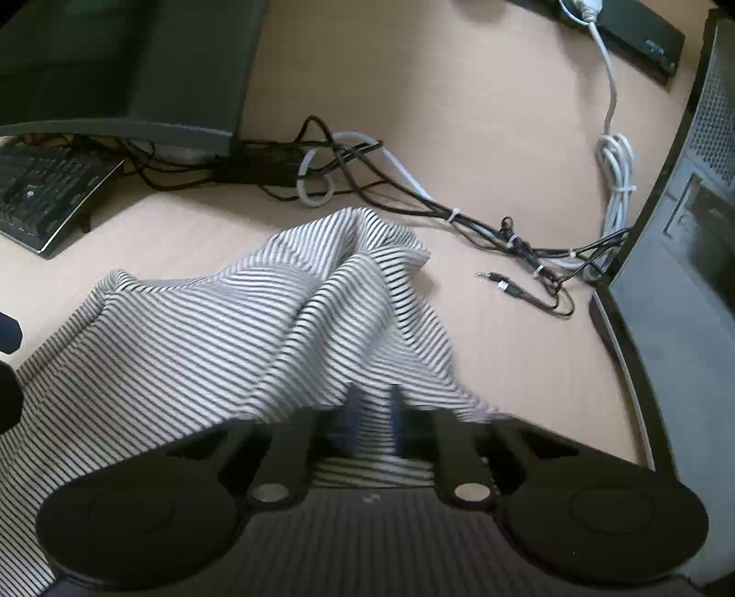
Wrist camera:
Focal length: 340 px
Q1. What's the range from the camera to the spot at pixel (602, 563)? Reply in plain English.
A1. Seen from the camera, the spot at pixel (602, 563) lies at a depth of 3.2 centimetres.

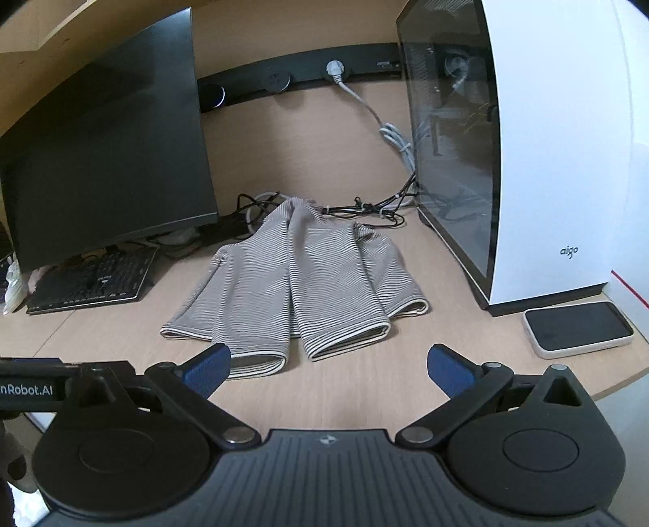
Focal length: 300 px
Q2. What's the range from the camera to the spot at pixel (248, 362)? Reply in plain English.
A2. Seen from the camera, the spot at pixel (248, 362) lies at a depth of 27.8 centimetres.

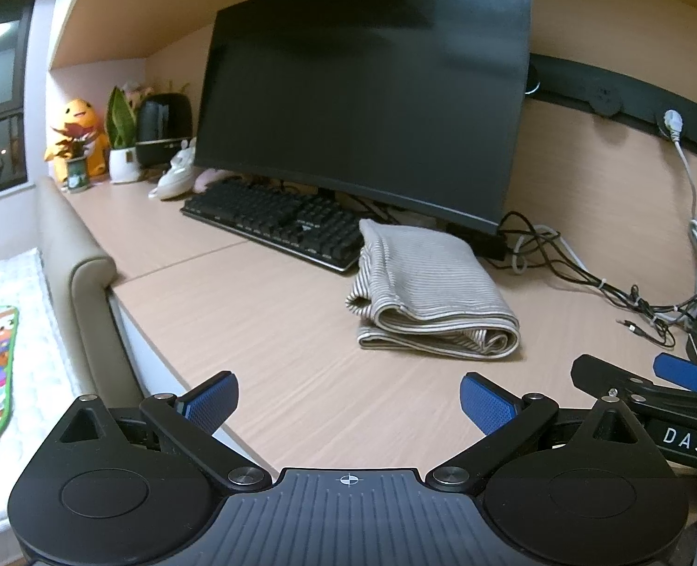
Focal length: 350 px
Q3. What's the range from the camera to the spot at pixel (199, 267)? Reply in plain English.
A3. Seen from the camera, the spot at pixel (199, 267) lies at a depth of 46.0 centimetres.

